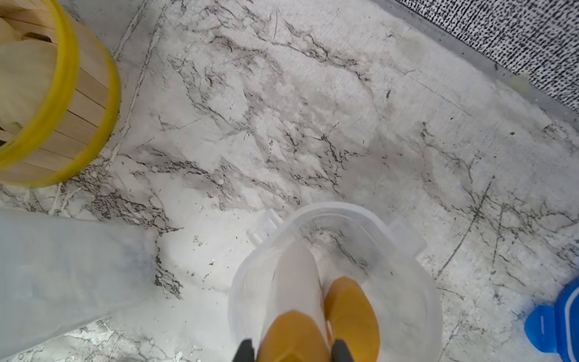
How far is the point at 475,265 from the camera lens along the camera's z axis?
23.6 centimetres

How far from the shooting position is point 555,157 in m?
0.246

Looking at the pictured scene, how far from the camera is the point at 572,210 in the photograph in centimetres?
23.7

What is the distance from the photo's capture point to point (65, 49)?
233 millimetres

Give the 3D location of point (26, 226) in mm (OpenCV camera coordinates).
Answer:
(-132, 22, 144)

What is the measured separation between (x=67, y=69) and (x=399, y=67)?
285 millimetres

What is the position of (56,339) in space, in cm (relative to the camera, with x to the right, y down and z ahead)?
(-21.0, 13.4, 25.2)

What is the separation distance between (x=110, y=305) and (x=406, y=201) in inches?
9.78

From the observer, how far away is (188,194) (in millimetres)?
268

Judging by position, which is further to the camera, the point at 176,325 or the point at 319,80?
the point at 319,80

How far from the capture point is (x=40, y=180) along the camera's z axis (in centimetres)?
26.5

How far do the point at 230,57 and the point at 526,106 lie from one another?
28.1 centimetres

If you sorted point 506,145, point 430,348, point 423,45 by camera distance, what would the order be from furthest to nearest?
point 423,45
point 506,145
point 430,348

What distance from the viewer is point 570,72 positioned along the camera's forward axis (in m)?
0.249

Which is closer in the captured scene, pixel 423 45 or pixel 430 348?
pixel 430 348

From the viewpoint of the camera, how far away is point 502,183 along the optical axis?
246 mm

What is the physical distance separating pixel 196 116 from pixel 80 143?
10.4 cm
